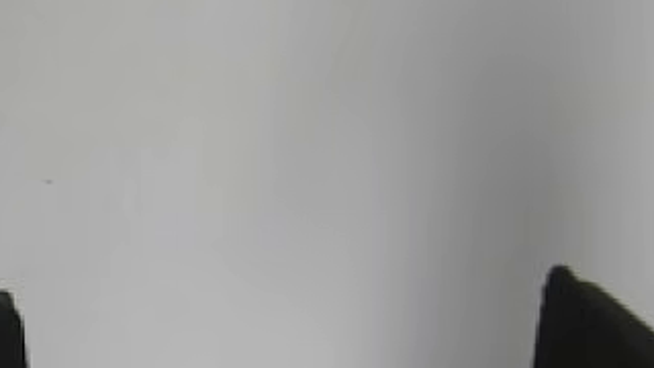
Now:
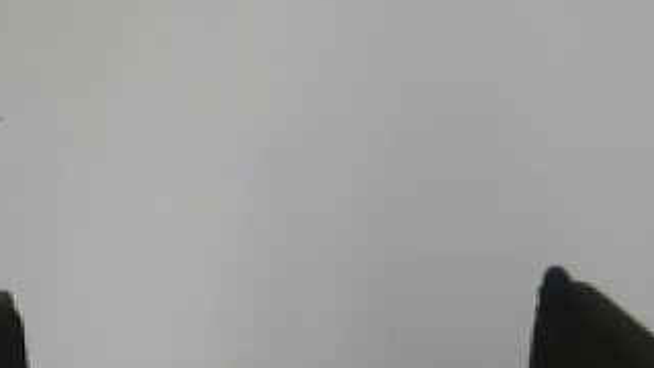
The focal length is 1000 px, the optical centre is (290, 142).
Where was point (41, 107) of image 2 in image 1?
[87, 169]
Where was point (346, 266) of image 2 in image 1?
[370, 352]
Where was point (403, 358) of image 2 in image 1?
out of view
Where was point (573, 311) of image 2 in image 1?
on the gripper
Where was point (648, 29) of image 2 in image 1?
out of view
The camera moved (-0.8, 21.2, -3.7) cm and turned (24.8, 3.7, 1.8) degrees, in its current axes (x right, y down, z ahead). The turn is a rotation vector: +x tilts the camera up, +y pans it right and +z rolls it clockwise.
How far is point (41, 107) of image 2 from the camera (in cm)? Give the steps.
Same point in image 1: (87, 169)
Lens distortion: small
Without the rotation = (87, 169) rotated by (-24.8, -3.7, -1.8) degrees = (-2, 651)
Parallax in y = 651 - 107 = 544 px
Pixels from centre = 651 - 142 = 509 px
Depth = (focal length × move down - pixels from centre × move ahead) / parallax = (1000 × 21.2 - 509 × (-3.7)) / 544 = (21200 - (-1883.3)) / 544 = 23083.3 / 544 = 42.4 cm
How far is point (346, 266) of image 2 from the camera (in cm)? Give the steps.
Same point in image 1: (370, 352)
Lens distortion: small
Without the rotation = (370, 352) rotated by (-24.8, -3.7, -1.8) degrees = (330, 882)
Parallax in y = 882 - 266 = 616 px
Pixels from centre = 882 - 142 = 740 px
Depth = (focal length × move down - pixels from centre × move ahead) / parallax = (1000 × 21.2 - 740 × (-3.7)) / 616 = (21200 - (-2738)) / 616 = 23938 / 616 = 38.9 cm
